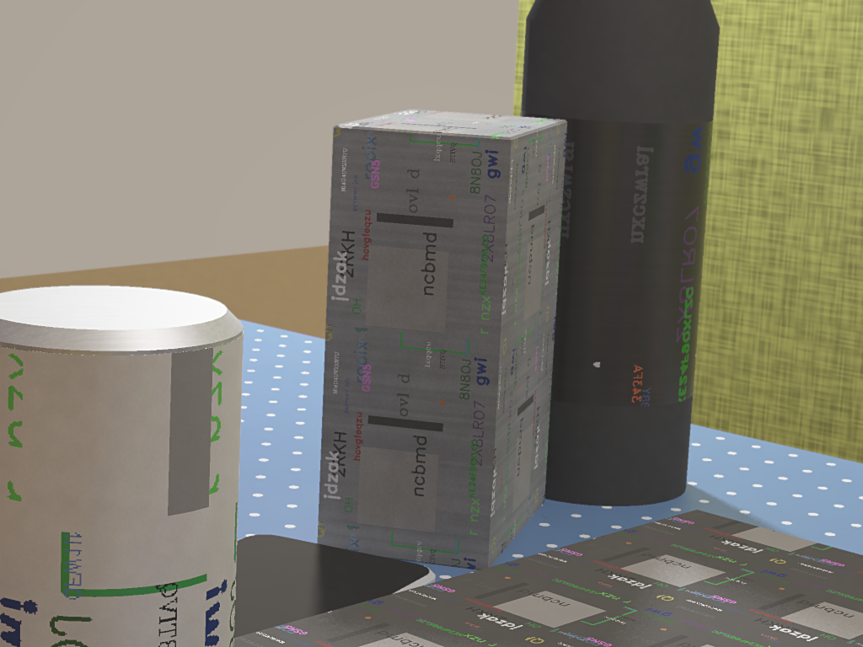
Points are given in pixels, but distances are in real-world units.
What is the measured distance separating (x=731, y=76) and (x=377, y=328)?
1.974 feet

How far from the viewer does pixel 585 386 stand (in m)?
0.757

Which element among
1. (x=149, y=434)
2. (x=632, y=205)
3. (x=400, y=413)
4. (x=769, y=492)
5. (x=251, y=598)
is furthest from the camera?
(x=769, y=492)

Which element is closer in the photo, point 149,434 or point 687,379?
point 149,434

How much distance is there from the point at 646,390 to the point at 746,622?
222 millimetres

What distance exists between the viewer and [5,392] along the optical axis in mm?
436

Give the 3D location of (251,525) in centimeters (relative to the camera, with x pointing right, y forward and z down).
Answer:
(-6.6, 71.6, 7.4)

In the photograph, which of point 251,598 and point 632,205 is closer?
point 251,598

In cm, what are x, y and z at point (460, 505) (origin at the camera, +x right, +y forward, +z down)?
(1.0, 67.3, 6.3)

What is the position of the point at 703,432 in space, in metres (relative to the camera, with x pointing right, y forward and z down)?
(0.125, 0.897, 0.050)

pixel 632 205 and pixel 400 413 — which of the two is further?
pixel 632 205

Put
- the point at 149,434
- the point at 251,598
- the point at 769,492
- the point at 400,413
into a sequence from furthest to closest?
the point at 769,492
the point at 400,413
the point at 251,598
the point at 149,434

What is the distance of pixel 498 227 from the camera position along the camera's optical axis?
65.4cm

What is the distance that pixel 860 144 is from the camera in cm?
115.8

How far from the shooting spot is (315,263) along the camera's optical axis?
6.154 m

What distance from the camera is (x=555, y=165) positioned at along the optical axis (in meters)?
0.724

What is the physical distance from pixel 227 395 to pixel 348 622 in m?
0.103

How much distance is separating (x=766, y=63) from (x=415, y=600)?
0.718 meters

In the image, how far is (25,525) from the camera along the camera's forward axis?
1.439ft

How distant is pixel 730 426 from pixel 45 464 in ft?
2.800

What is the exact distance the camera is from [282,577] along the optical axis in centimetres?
63.1

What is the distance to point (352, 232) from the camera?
66.7cm

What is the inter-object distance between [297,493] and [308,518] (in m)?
0.035
